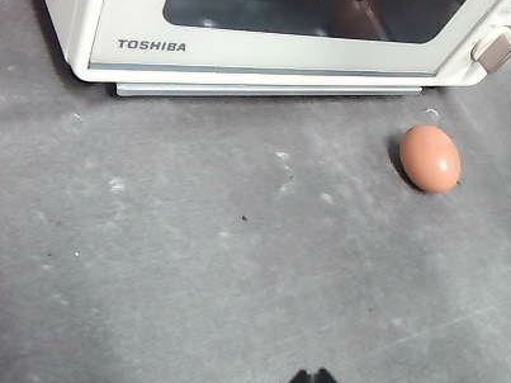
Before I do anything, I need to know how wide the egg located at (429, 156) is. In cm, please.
5.7

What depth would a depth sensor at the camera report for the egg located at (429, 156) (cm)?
45.2

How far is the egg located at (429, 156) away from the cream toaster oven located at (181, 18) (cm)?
21.5

